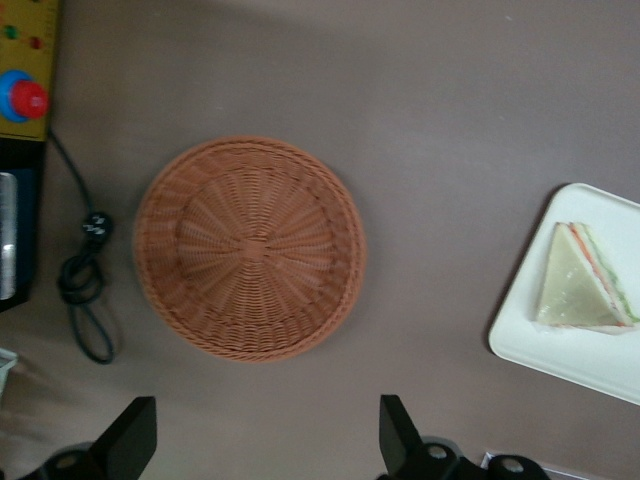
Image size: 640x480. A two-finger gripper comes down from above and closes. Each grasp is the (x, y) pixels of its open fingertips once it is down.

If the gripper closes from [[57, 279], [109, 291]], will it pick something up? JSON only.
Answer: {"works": true}

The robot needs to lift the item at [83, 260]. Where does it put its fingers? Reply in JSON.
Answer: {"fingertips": [[62, 258], [105, 263]]}

